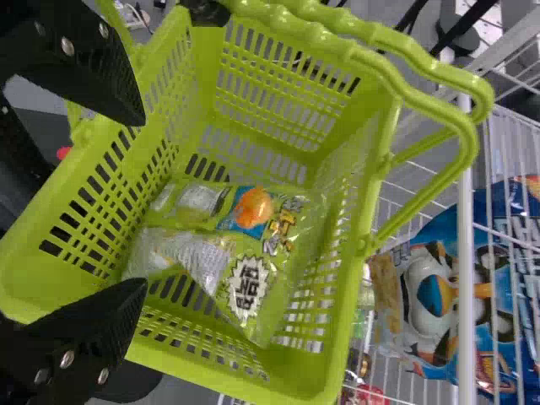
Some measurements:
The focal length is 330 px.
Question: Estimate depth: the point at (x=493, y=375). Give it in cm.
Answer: Approximately 36.9cm.

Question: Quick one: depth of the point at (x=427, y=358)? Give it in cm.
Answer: Somewhere near 43.5cm.

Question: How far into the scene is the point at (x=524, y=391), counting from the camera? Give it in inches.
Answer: 13.7in from the camera.

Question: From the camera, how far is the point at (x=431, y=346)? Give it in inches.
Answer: Roughly 17.0in from the viewpoint.

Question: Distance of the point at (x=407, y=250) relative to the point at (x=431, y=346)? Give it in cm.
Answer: Approximately 14.0cm.

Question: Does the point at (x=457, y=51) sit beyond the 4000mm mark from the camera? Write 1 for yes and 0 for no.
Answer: 0

